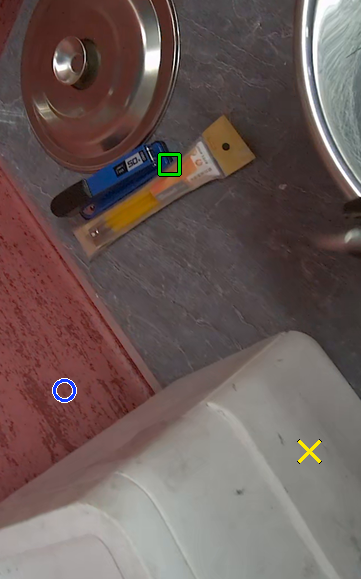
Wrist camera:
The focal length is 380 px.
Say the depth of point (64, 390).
465 millimeters

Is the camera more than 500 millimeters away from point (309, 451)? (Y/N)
N

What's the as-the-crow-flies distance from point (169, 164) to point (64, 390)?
288 millimeters

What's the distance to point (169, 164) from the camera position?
404 millimeters

